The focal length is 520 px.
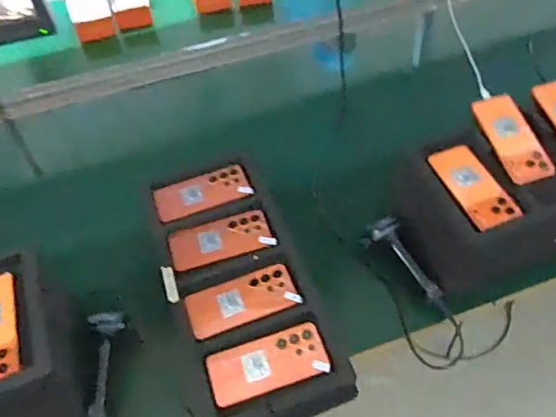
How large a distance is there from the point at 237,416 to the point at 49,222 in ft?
4.250

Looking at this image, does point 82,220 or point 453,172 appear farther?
point 82,220

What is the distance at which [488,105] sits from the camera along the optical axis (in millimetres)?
864

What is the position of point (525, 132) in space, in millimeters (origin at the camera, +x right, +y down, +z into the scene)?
(402, -124, 829)

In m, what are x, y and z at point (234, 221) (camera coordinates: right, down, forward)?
(-0.076, 0.024, 0.910)

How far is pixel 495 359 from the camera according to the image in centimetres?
141.3

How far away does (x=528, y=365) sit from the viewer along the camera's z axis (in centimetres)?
139.2

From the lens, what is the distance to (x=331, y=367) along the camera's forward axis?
741 mm

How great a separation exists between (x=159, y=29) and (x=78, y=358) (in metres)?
0.903

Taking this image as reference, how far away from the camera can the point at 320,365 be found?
74.3 centimetres

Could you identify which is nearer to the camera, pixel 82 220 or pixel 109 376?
pixel 109 376

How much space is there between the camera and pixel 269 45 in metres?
1.320

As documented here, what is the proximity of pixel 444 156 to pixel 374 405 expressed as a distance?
777 millimetres

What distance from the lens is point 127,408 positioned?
30.64 inches

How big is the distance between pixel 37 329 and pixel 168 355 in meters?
0.193

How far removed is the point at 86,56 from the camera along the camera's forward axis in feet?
4.597

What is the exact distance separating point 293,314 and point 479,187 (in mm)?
352

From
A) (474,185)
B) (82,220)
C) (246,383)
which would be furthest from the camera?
(82,220)

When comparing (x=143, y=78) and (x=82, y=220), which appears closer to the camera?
(x=143, y=78)

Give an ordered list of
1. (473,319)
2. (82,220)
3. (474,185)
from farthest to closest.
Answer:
(82,220), (473,319), (474,185)

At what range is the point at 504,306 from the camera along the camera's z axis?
146.0 centimetres

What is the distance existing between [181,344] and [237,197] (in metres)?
0.281

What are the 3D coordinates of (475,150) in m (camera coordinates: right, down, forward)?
(0.328, -0.097, 0.849)
